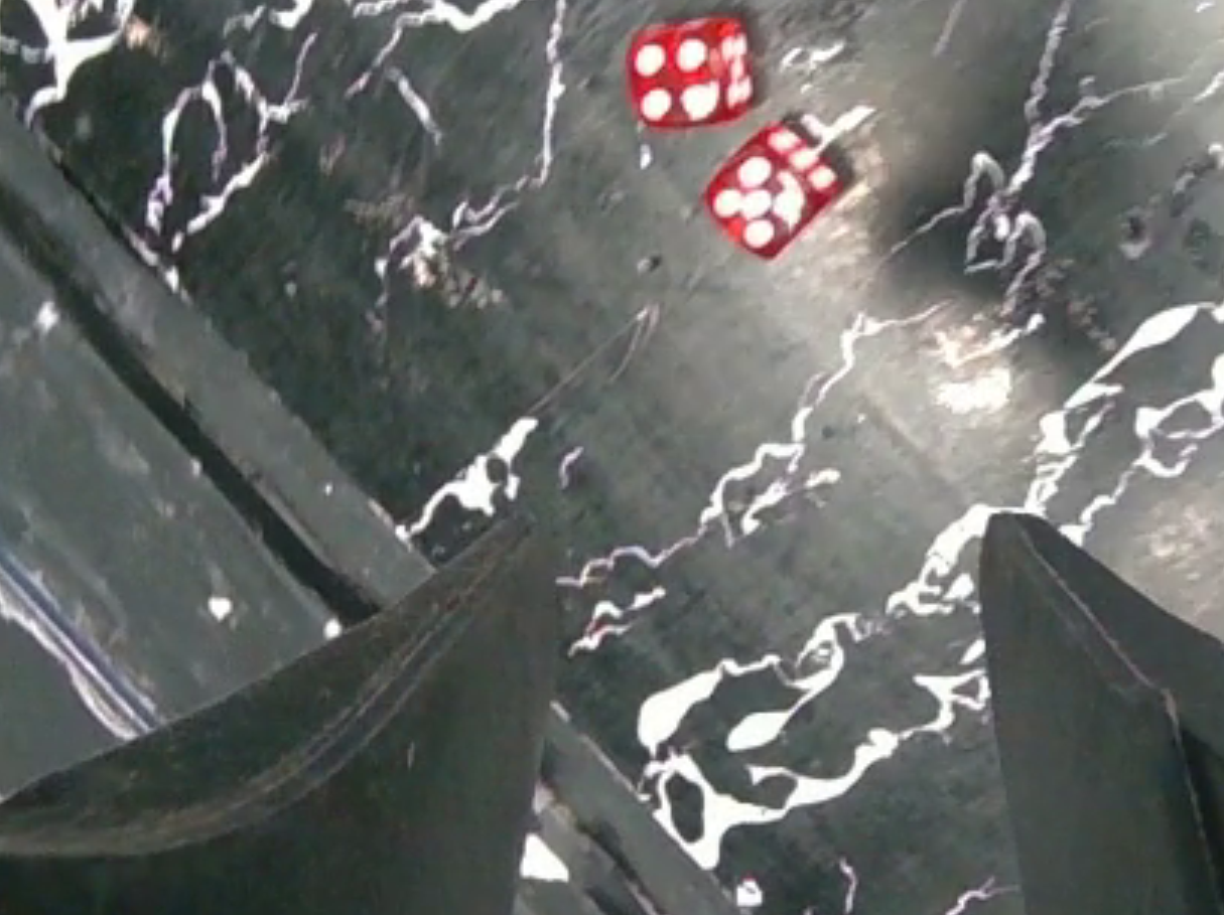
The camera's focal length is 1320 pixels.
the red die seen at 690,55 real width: 22 millimetres.
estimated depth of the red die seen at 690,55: 232 millimetres.
